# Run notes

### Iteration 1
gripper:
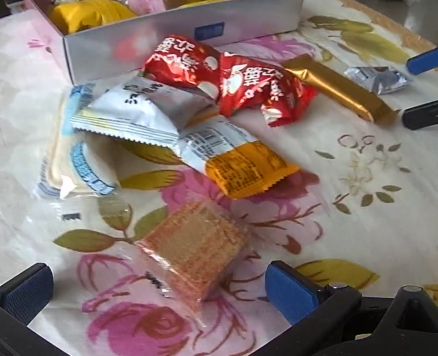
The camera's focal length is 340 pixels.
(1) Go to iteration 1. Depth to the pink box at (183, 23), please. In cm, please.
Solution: 26.1

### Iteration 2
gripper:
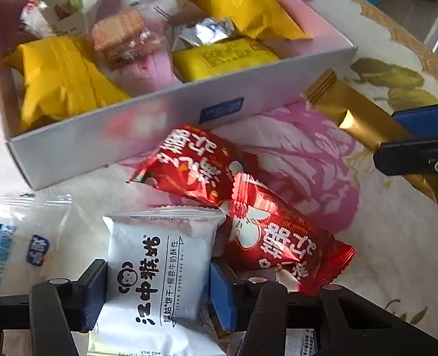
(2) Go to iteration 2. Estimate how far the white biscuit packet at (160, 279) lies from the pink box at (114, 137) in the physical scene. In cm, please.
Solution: 8.6

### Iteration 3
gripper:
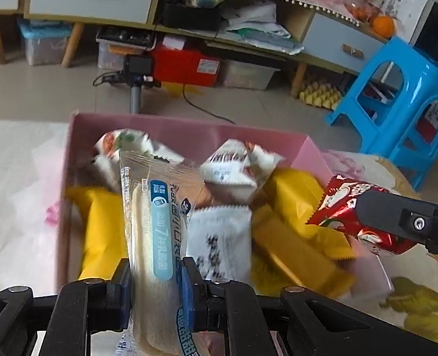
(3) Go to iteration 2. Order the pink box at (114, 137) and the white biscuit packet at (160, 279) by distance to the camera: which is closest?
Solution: white biscuit packet
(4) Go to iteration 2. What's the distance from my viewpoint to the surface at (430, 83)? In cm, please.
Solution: 33.9
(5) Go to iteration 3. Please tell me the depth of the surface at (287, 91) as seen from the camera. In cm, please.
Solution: 140.0
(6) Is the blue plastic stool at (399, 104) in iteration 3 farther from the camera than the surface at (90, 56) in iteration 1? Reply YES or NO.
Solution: YES
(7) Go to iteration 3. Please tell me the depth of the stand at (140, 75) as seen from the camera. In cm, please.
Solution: 88.3
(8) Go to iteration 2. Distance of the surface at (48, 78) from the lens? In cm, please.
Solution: 16.9
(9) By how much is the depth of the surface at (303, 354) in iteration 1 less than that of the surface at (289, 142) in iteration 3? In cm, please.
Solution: 30.9
